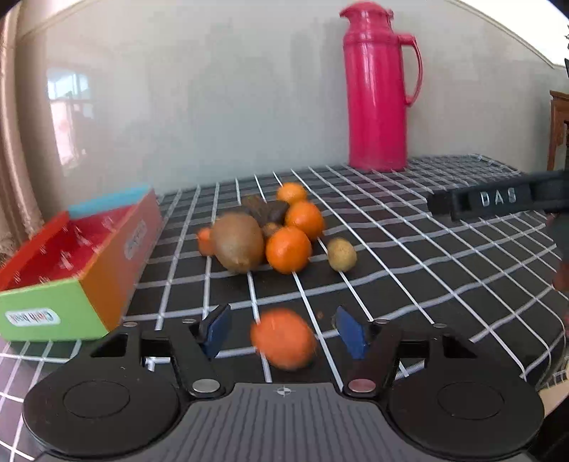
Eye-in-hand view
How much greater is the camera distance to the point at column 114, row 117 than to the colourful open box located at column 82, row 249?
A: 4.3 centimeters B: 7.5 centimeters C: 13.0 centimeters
C
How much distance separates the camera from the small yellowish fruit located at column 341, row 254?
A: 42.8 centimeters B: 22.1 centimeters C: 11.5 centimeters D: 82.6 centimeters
B
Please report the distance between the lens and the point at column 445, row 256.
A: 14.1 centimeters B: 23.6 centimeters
B
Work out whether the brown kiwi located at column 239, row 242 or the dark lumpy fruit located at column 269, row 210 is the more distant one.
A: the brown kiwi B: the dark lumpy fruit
B
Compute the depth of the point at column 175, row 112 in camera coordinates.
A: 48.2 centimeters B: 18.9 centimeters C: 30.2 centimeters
A
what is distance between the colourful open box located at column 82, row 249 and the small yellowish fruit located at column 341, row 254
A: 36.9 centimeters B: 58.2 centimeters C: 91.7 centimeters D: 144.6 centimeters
A
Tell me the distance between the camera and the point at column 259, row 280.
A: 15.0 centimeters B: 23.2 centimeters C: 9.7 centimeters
B
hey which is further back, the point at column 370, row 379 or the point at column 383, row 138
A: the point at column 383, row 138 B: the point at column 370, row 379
A
